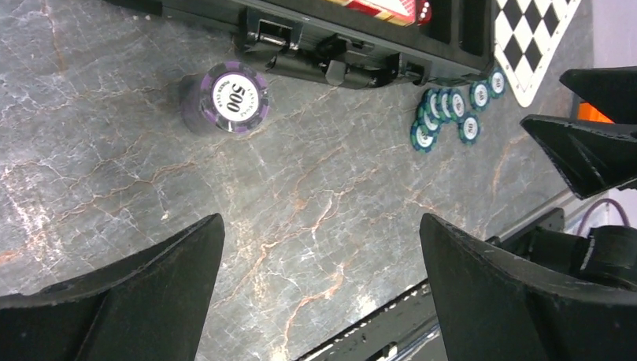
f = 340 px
- From where this photo was taken, how far away is the spot at column 534, row 230, in mm?
- 492 millimeters.
- depth of the spot at column 208, row 102
Measure in mm.
- 183 millimeters.
- Which object has the greater depth, the spot at column 75, row 117 or the spot at column 509, row 303?
- The spot at column 75, row 117.
- Which sits closer to the camera, the spot at column 491, row 42 or the spot at column 28, row 280, in this frame?
- The spot at column 28, row 280.
- how far is it the spot at column 28, row 280 to the spot at column 534, row 230
Measure in mm.
- 568 millimeters.
- The spot at column 361, row 52 — depth, in mm?
- 235 millimeters.
